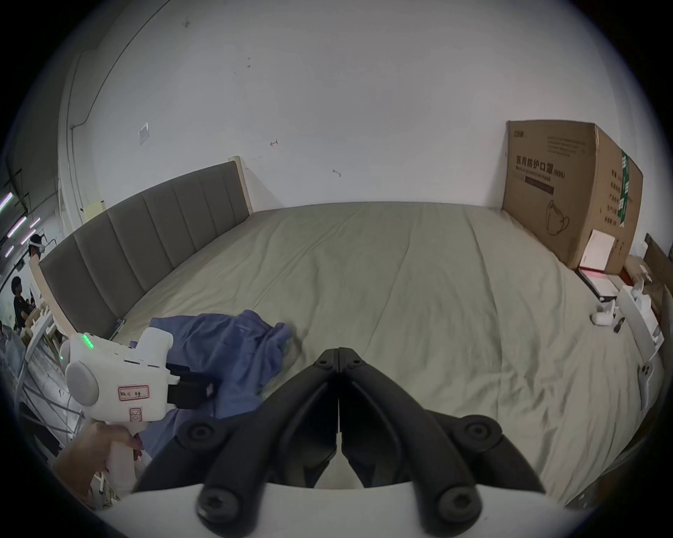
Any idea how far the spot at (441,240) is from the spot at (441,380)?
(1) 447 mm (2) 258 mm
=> 1
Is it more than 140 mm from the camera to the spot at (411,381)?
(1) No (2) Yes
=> 2
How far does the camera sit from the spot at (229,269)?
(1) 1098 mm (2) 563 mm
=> 2
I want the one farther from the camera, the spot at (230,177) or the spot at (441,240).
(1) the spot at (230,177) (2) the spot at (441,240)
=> 1
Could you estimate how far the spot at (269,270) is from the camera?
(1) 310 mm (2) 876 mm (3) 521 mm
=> 3
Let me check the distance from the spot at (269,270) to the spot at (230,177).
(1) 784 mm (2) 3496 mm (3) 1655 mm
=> 1
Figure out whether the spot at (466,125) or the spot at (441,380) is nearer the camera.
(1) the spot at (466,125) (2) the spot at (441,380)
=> 2
